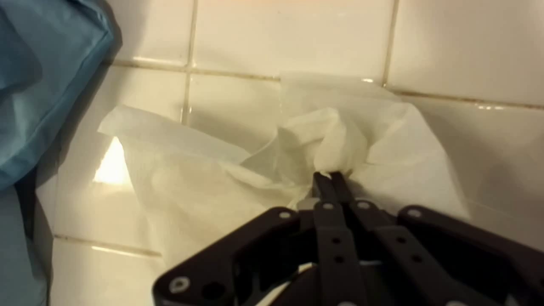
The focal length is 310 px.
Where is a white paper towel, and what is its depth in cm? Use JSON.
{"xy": [352, 132], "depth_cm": 15.4}
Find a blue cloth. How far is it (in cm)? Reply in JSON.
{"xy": [55, 31], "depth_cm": 16.2}
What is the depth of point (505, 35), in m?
0.155
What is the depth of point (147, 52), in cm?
18.5
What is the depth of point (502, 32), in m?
0.155
